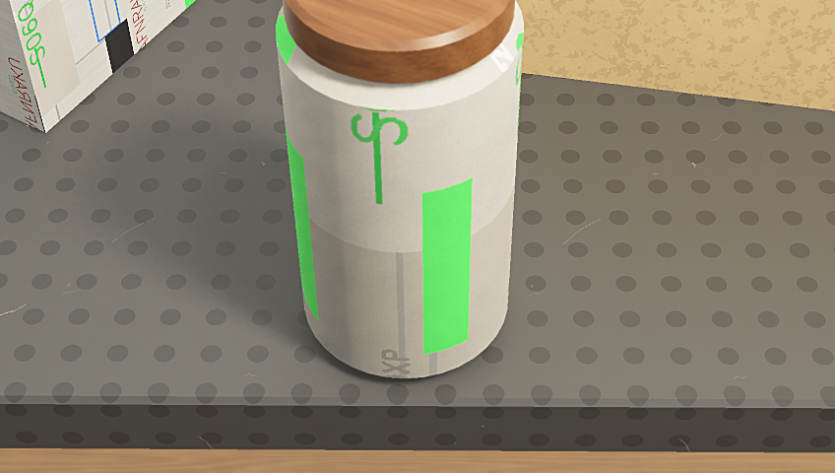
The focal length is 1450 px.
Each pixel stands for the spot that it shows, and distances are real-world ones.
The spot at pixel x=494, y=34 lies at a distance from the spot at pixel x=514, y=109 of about 0.035 m.
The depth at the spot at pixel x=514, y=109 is 0.417 m.
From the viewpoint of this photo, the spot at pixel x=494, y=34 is 0.388 m away.
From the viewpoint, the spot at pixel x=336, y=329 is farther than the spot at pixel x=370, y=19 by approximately 0.088 m.
